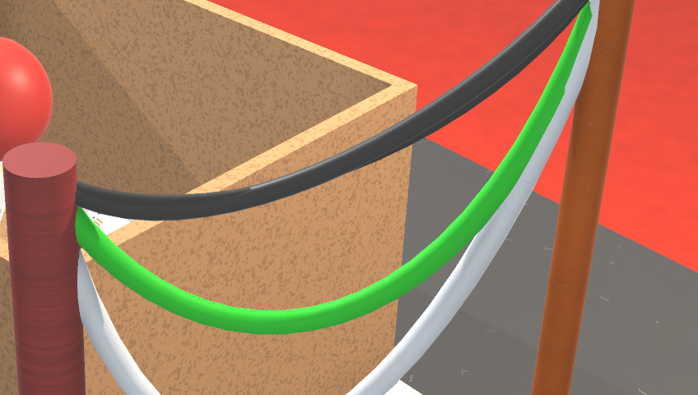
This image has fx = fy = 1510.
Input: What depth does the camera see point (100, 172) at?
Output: ~1152 millimetres
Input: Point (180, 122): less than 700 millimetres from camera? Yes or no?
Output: no
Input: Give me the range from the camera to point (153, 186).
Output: ~1117 millimetres
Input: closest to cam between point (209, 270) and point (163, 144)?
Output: point (209, 270)
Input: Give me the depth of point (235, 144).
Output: ~1041 millimetres
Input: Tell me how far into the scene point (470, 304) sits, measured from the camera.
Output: ~1115 millimetres
